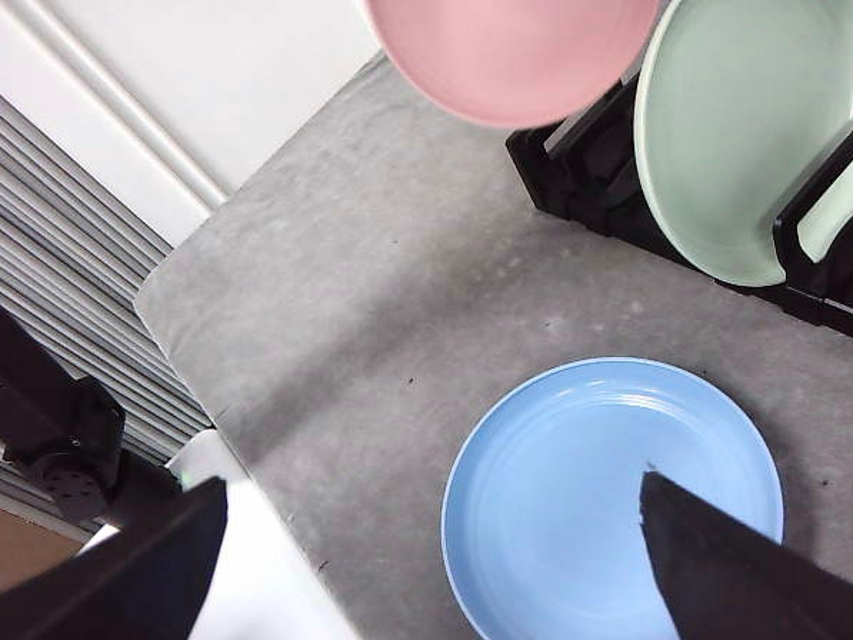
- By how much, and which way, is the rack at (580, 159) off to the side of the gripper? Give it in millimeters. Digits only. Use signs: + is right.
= +115
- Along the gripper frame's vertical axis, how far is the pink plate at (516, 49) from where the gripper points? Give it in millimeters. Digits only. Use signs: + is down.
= -95
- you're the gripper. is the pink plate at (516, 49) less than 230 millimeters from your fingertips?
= No
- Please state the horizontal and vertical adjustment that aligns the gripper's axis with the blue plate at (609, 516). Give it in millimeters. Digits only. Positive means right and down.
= [+105, +167]
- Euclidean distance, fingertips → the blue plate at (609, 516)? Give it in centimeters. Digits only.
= 29.6
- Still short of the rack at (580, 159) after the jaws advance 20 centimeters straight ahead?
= Yes
